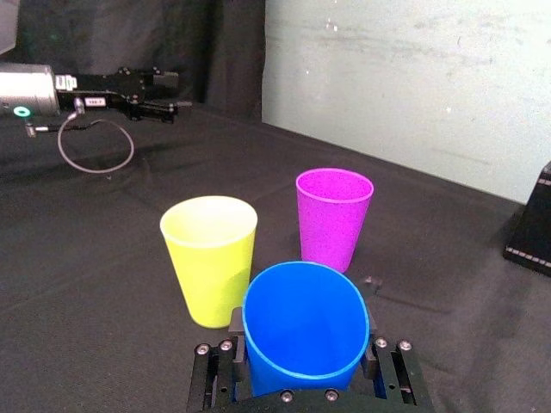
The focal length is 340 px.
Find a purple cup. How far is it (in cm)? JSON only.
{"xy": [322, 206], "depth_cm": 25.8}
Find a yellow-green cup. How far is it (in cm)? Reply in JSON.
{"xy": [207, 231], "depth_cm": 26.0}
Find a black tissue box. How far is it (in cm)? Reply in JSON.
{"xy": [529, 245], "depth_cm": 31.1}
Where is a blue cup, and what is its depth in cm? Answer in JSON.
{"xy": [305, 313], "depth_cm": 18.4}
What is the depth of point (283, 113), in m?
1.049
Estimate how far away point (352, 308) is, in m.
0.166
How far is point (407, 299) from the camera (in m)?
0.280
